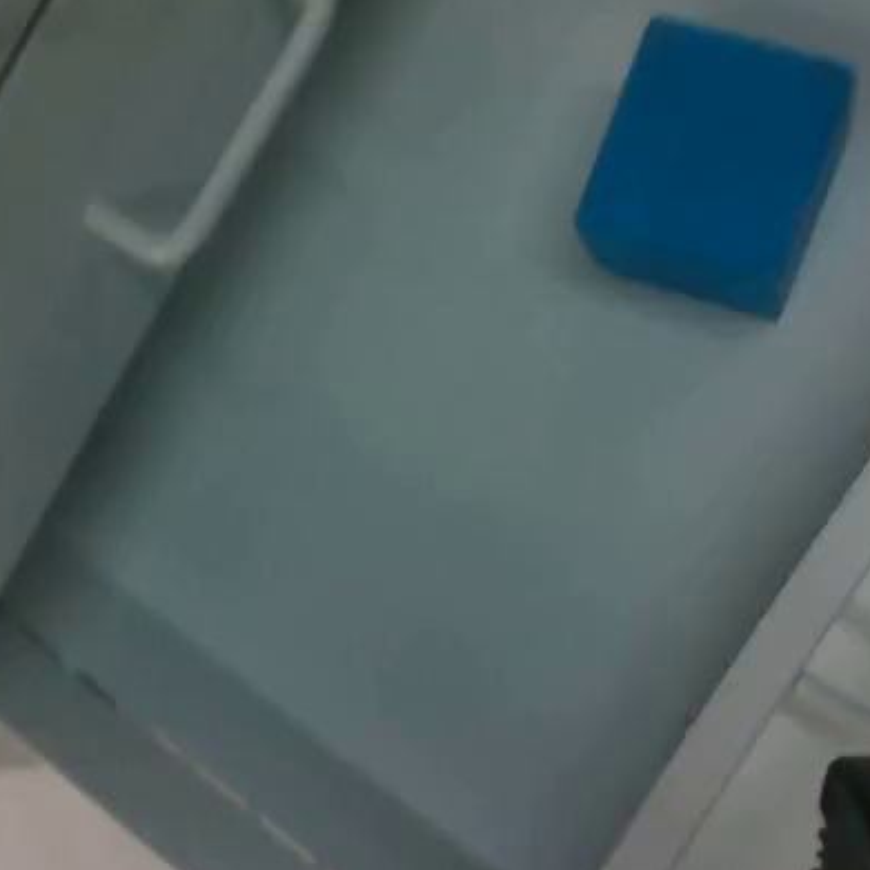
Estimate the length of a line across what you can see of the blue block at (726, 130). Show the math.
True span ~ 6.5 cm
Edge pixels: (673, 291), (757, 38)
Span in pixels = sqrt((757 - 673)**2 + (291 - 38)**2) = 267 px
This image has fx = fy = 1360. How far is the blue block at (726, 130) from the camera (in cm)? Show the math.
Depth = focal length * true span / span in pixels = 1360 * 6.5 / 267 = 33.1 cm
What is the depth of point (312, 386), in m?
0.411
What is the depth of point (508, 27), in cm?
40.4
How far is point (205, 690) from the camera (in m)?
0.401
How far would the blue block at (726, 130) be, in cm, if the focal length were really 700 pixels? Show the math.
Depth = focal length * true span / span in pixels = 700 * 6.5 / 267 = 17.0 cm
